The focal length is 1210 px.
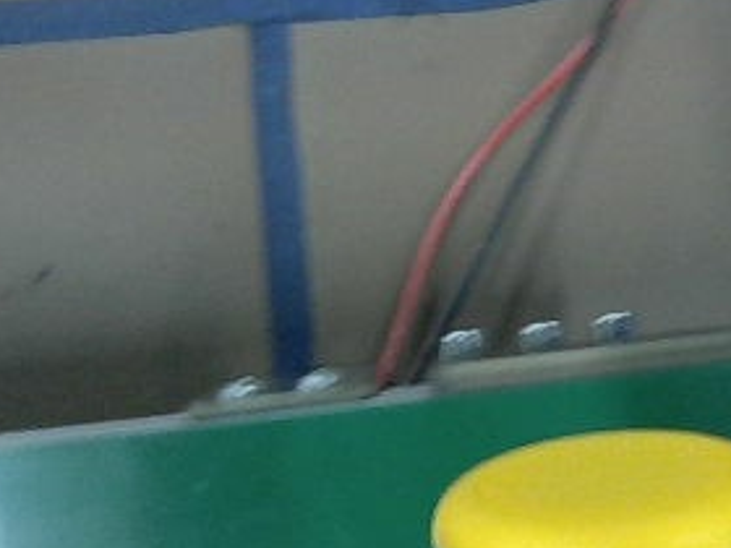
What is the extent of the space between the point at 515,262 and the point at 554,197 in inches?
0.71

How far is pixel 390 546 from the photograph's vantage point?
0.222 m

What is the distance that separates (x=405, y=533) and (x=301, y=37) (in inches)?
4.92

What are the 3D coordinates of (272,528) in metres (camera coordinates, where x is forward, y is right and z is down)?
(0.223, -0.017, 0.046)

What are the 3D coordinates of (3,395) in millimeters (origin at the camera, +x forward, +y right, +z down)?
(295, -83, 29)

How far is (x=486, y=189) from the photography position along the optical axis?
289 millimetres

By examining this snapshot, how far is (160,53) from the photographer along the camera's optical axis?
29.3cm

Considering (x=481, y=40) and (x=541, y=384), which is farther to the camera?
(x=481, y=40)

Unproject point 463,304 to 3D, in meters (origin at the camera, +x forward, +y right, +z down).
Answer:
(0.289, 0.023, 0.007)

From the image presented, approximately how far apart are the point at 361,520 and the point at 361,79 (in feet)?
0.371

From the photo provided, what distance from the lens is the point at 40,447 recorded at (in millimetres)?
224

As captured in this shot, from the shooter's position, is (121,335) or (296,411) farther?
(121,335)

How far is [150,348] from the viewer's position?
0.293 meters

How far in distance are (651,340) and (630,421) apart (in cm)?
1.6

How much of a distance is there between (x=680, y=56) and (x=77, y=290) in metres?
0.151

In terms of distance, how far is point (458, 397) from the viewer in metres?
0.220

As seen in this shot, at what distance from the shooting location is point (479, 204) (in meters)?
0.289

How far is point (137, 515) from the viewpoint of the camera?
224 millimetres

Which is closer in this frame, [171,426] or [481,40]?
[171,426]

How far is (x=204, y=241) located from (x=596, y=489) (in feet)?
0.556

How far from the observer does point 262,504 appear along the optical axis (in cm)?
22.3
